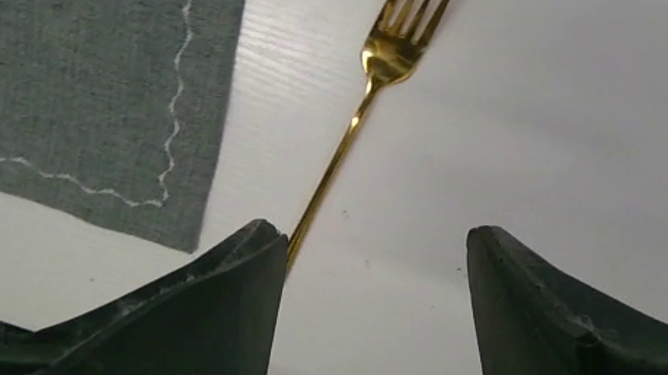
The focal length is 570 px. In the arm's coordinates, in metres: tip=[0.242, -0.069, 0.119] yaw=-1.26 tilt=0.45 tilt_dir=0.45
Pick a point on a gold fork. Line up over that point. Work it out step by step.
Gold fork: pixel (395, 45)
Where the gripper would land: (395, 102)
Error right in the image ≈ -0.001 m
Error up in the image ≈ 0.024 m
Image right, in the arm's axes = (cos(yaw), sin(yaw)) = (cos(-1.26), sin(-1.26)) = (0.306, -0.952)
Image up, in the arm's axes = (-sin(yaw), cos(yaw)) = (0.952, 0.306)
Move = error right × image right + error up × image up = -0.001 × (0.306, -0.952) + 0.024 × (0.952, 0.306) = (0.023, 0.008) m
New position = tip + move = (0.242, -0.069) + (0.023, 0.008) = (0.265, -0.061) m
Length of the move = √(0.023² + 0.008²) = 0.024 m
Lined up to begin with (within 0.02 m)? 0.024 ≥ 0.02, so no
